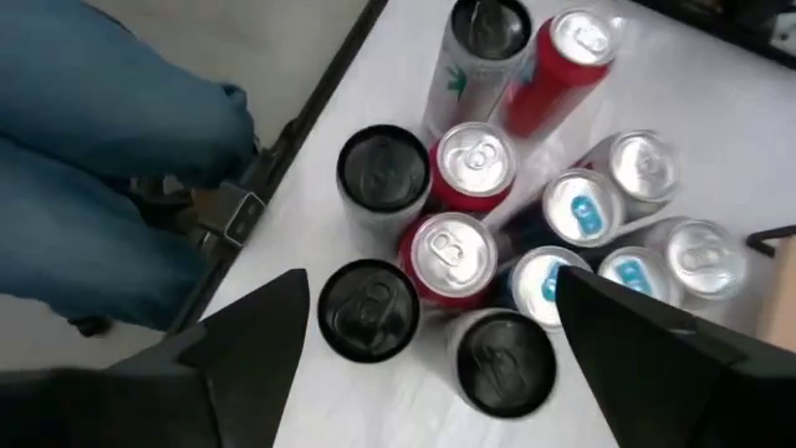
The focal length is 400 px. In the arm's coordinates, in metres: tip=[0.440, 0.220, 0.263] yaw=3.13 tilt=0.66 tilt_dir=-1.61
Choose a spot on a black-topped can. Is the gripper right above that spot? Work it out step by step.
Black-topped can: at (368, 304)
Going straight down, the gripper lands at: (411, 321)
Error right in the picture ≈ -0.023 m
Error up in the picture ≈ 0.008 m
Picture right, in the arm's axes = (cos(yaw), sin(yaw)) = (cos(3.13), sin(3.13)) = (-1.000, 0.012)
Picture up, in the arm's axes = (-sin(yaw), cos(yaw)) = (-0.012, -1.000)
Move = error right · picture right + error up · picture up = -0.023 · (-1.000, 0.012) + 0.008 · (-0.012, -1.000) = (0.023, -0.008) m
Goal = tip + move = (0.440, 0.220) + (0.023, -0.008) = (0.463, 0.212) m
Length of the move = √(0.023² + (-0.008)²) = 0.024 m
Lined up (within 0.02 m)? 0.024 ≥ 0.02, so no
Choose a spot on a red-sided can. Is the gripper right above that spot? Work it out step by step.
Red-sided can: at (449, 250)
Going straight down, the gripper lands at: (411, 321)
Error right in the picture ≈ 0.025 m
Error up in the picture ≈ 0.045 m
Picture right, in the arm's axes = (cos(yaw), sin(yaw)) = (cos(3.13), sin(3.13)) = (-1.000, 0.012)
Picture up, in the arm's axes = (-sin(yaw), cos(yaw)) = (-0.012, -1.000)
Move = error right · picture right + error up · picture up = 0.025 · (-1.000, 0.012) + 0.045 · (-0.012, -1.000) = (-0.026, -0.045) m
Goal = tip + move = (0.440, 0.220) + (-0.026, -0.045) = (0.414, 0.175) m
Length of the move = √((-0.026)² + (-0.045)²) = 0.052 m
Lined up (within 0.02 m)? 0.052 ≥ 0.02, so no
